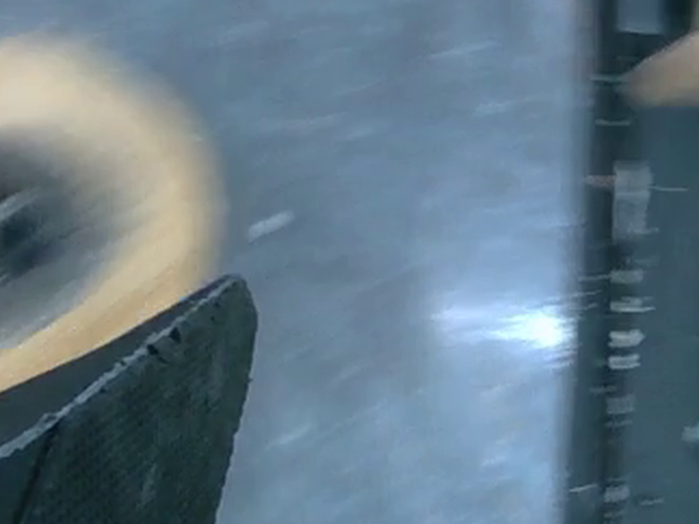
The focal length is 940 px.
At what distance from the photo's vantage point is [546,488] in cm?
44.0

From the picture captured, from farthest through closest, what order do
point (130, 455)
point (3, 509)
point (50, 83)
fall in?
point (50, 83)
point (130, 455)
point (3, 509)

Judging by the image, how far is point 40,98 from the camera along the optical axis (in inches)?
12.44

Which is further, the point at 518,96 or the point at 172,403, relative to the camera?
the point at 518,96

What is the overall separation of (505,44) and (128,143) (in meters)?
0.247

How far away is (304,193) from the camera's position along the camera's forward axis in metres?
0.465

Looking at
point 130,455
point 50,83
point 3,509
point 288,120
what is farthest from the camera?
point 288,120

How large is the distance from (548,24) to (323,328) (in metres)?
0.205

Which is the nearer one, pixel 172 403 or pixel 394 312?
pixel 172 403

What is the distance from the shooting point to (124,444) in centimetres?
10.7

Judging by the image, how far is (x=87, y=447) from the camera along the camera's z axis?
99 mm

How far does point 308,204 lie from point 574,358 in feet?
0.494

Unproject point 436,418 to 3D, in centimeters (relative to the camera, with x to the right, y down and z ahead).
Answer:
(4.2, 7.3, 44.5)

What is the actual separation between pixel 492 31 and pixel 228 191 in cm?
16.3

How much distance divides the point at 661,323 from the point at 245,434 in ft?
0.680

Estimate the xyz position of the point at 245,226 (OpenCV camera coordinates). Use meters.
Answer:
(-0.047, -0.018, 0.460)

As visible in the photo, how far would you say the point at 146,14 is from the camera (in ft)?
1.578

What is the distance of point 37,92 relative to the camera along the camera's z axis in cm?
31.6

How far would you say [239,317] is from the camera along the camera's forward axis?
149 millimetres

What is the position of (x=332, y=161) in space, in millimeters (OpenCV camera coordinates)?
(-7, -50, 470)

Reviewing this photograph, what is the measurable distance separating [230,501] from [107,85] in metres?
0.198

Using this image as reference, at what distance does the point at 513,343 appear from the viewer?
45.5 cm

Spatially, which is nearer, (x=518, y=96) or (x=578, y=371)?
(x=578, y=371)
